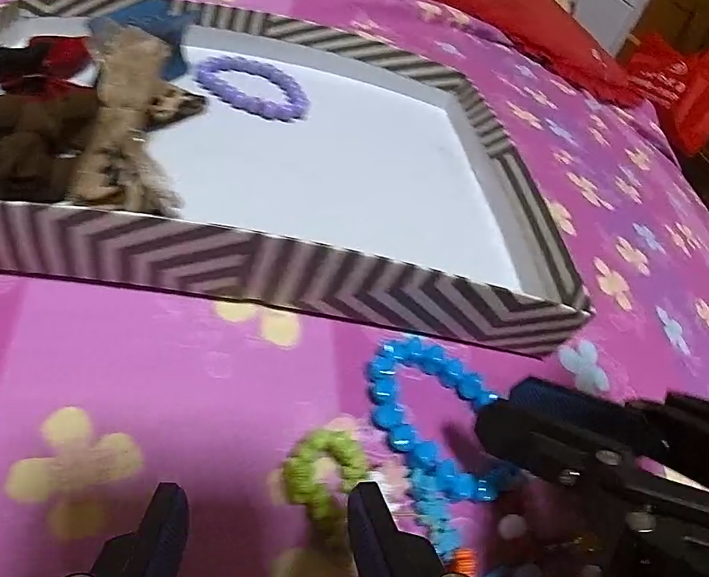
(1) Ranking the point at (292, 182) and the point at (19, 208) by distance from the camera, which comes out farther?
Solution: the point at (292, 182)
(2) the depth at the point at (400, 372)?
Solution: 180mm
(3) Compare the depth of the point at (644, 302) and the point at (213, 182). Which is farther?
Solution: the point at (644, 302)
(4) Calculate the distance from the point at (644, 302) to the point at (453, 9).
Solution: 477mm
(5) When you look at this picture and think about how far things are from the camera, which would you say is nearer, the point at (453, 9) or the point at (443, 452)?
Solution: the point at (443, 452)
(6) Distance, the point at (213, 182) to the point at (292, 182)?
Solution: 39mm
